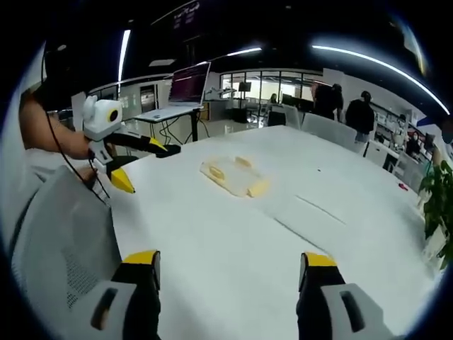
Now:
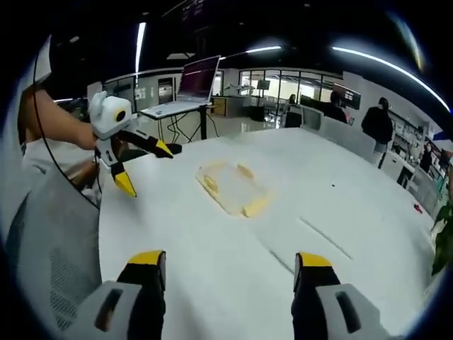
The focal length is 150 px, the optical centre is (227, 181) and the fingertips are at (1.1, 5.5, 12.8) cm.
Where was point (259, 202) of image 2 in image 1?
[259, 185]
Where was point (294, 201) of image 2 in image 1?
[289, 183]
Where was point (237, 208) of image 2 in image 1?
[242, 191]
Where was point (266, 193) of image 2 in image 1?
[264, 178]
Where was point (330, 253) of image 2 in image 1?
[327, 222]
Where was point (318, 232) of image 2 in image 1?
[315, 206]
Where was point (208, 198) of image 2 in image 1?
[214, 186]
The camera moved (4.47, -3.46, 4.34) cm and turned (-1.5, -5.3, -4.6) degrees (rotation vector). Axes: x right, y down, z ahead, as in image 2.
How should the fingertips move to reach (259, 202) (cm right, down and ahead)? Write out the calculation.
Match in image 1: (259, 185)
Lens distortion: small
Without the rotation = (259, 185) rotated by (1.5, 5.3, 4.6) degrees = (274, 184)
Parallax in y = 184 - 202 = -18 px
Pixels from centre = 184 - 181 = 3 px
Depth = (focal length * move down - pixels from centre * move ahead) / parallax = (150 * (-3.46) - 3 * 4.34) / (-18) = (-519 - 13.02) / (-18) = -532.02 / (-18) = 29.6 cm
Right of the camera ~ 6.5 cm
Down from the camera ~ 4.3 cm
Offset = (right, down, depth) - fingertips = (6.5, 4.3, 29.6) - (1.1, 5.5, 12.8) = (5.4, -1.2, 16.8) cm
Between the fingers? no
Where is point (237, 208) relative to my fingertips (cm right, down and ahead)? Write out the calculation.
Match in image 1: (242, 191)
Lens distortion: small
Without the rotation = (242, 191) rotated by (1.5, 5.3, 4.6) degrees = (255, 189)
Parallax in y = 189 - 208 = -19 px
Pixels from centre = 189 - 181 = 8 px
Depth = (focal length * move down - pixels from centre * move ahead) / parallax = (150 * (-3.46) - 8 * 4.34) / (-19) = (-519 - 34.72) / (-19) = -553.72 / (-19) = 29.1 cm
Right of the camera ~ 2.0 cm
Down from the camera ~ 5.4 cm
Offset = (right, down, depth) - fingertips = (2.0, 5.4, 29.1) - (1.1, 5.5, 12.8) = (0.9, -0.1, 16.3) cm
Between the fingers? no
